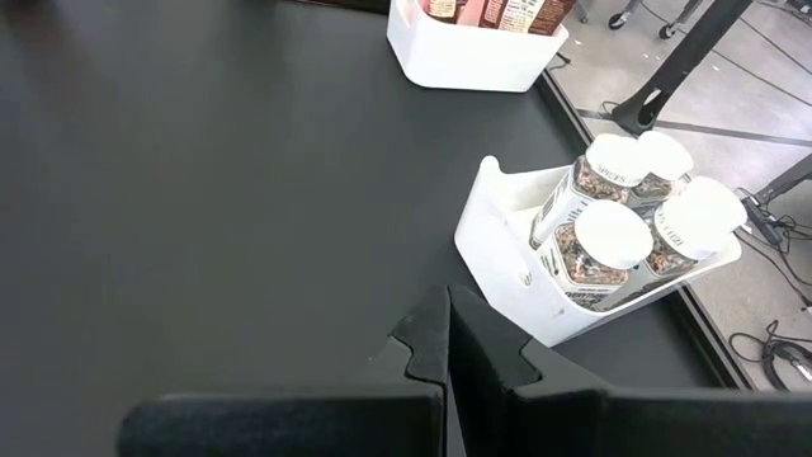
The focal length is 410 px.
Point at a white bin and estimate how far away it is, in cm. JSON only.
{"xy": [452, 56], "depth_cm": 46.0}
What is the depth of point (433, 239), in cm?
35.4
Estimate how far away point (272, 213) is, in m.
0.323
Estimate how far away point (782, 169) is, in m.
2.320
